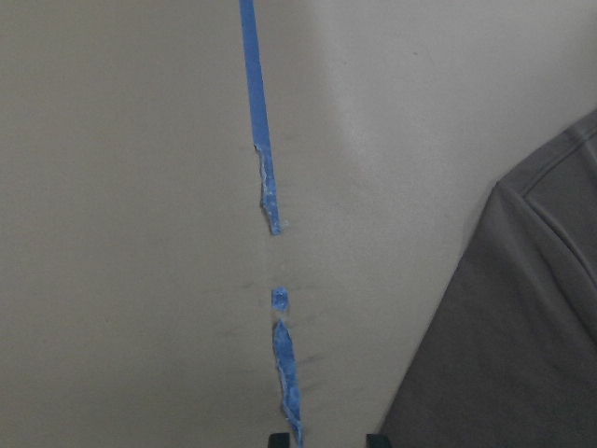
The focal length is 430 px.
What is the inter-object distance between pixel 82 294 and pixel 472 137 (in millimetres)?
252

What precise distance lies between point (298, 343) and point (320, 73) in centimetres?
18.2

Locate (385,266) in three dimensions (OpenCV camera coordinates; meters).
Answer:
(0.047, 0.022, 0.237)

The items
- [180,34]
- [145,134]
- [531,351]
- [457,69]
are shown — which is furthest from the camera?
[457,69]

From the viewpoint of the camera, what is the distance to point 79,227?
0.717 ft

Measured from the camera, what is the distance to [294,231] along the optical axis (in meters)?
0.24

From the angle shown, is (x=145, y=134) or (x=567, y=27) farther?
(x=567, y=27)

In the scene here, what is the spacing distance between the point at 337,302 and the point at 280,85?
147 mm

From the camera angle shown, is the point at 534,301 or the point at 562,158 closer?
the point at 534,301

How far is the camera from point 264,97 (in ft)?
0.91

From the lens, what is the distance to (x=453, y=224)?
257 millimetres

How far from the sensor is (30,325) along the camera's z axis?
0.638 ft

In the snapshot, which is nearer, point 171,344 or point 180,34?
point 171,344

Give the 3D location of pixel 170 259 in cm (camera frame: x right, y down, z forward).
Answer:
(-6.5, 1.7, 21.8)

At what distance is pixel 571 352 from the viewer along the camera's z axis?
0.23 metres

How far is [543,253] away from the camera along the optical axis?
25.7 centimetres

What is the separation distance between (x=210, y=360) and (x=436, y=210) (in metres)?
0.15

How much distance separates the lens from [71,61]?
264 millimetres

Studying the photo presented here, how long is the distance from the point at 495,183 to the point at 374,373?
0.15 m

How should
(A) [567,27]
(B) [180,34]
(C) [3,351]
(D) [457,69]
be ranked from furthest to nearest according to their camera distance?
(A) [567,27] > (D) [457,69] > (B) [180,34] > (C) [3,351]

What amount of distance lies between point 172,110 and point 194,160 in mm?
38

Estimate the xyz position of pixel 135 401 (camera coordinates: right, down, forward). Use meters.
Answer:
(-0.071, 0.076, 0.188)

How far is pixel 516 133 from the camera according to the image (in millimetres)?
299
